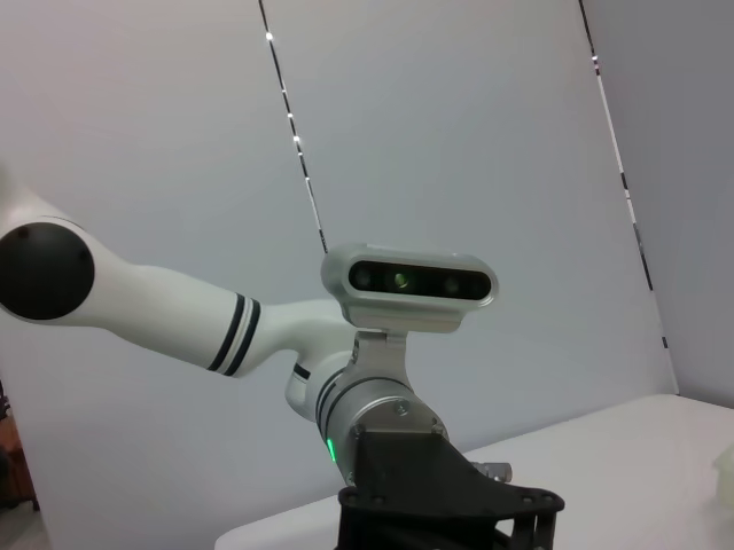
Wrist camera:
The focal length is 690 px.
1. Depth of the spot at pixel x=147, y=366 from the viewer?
approximately 824 millimetres
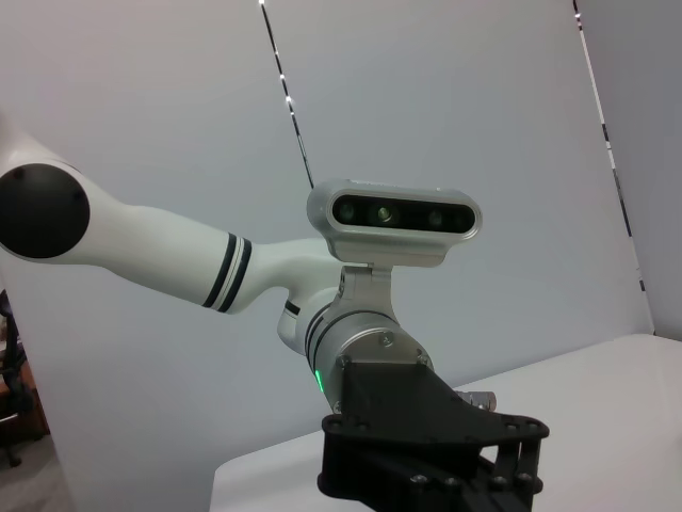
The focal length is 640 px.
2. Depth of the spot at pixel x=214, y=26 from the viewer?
approximately 805 millimetres
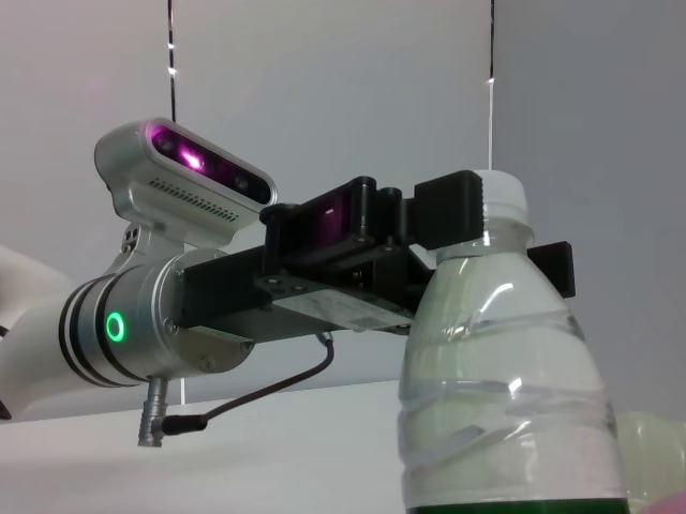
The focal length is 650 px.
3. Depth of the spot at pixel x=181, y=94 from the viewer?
approximately 732 millimetres
